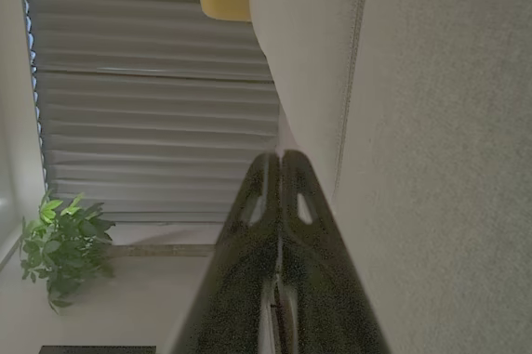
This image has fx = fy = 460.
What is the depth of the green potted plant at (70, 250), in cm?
335.4
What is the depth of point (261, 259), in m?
0.074
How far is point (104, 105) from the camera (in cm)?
390.2
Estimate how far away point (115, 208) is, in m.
4.246
